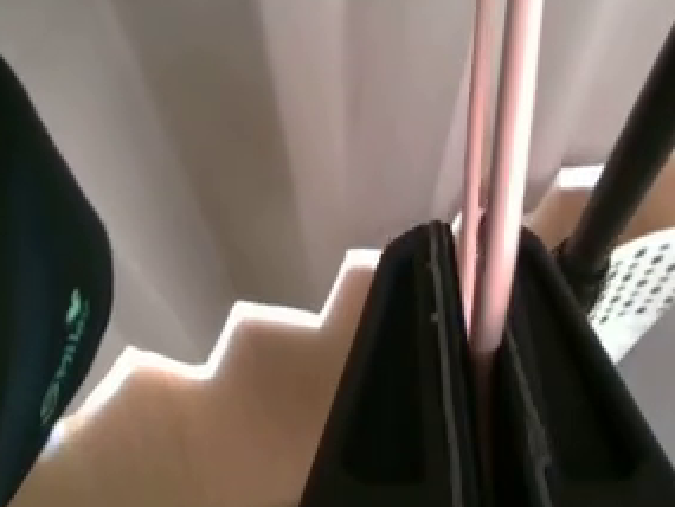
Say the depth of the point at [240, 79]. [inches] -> 30.3 in or so.
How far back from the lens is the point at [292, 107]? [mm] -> Somewhere near 818 mm.
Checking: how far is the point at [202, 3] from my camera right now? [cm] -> Around 69.0 cm.
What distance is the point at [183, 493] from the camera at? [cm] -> Around 110.1 cm.
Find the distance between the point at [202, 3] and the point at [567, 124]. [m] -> approx 0.641 m
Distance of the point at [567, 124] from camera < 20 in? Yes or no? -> No.
